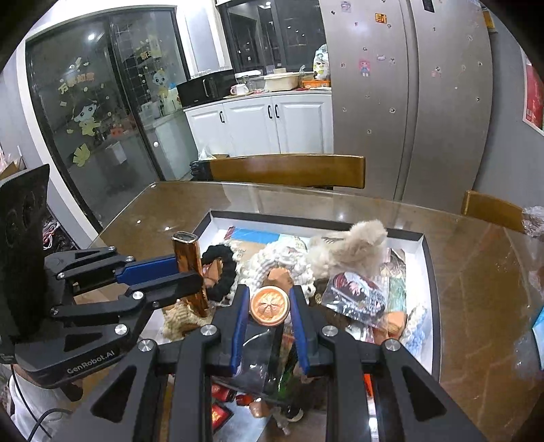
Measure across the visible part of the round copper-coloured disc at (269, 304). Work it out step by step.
Actual size ≈ 2.5 cm
Edge pixels: (269, 285), (269, 326)
Apparent size = 326 - 285 = 41 px
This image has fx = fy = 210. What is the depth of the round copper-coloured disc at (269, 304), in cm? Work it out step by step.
Distance = focal length · actual size / apparent size = 210 · 2.5 / 41 = 12.8 cm
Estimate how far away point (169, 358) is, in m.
0.064
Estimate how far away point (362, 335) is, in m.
0.147
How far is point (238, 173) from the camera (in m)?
0.528
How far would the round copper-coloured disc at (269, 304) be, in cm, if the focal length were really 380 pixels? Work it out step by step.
Distance = focal length · actual size / apparent size = 380 · 2.5 / 41 = 23.2 cm
